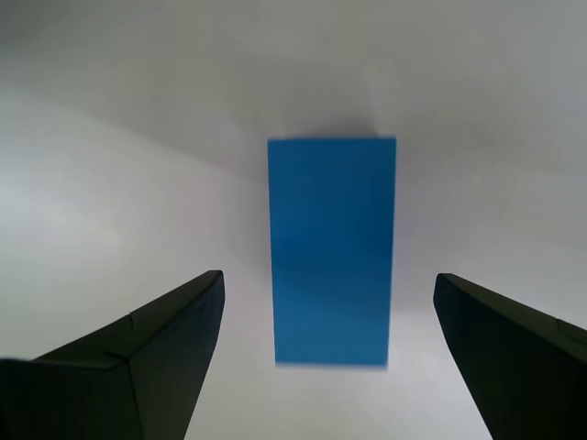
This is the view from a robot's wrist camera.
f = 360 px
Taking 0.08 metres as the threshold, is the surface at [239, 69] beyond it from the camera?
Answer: yep
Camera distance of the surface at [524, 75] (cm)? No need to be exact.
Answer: about 13 centimetres
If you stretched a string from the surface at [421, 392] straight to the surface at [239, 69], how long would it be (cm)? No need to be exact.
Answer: about 16 centimetres
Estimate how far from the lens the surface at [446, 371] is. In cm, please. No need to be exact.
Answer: about 16 centimetres
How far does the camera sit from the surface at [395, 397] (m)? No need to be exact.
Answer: about 0.16 metres
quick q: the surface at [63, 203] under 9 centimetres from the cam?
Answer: nope
